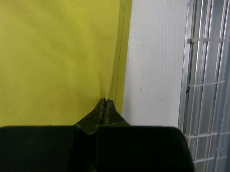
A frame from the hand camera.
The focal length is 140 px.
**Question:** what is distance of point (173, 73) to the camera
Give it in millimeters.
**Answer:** 217

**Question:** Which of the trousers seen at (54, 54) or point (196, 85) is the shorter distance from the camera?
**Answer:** trousers seen at (54, 54)

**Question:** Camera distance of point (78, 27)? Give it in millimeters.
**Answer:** 170

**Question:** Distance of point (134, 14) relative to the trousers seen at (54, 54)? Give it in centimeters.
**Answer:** 11.7

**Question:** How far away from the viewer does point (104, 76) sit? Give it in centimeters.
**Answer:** 18.4

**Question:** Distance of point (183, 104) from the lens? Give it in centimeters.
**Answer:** 23.3

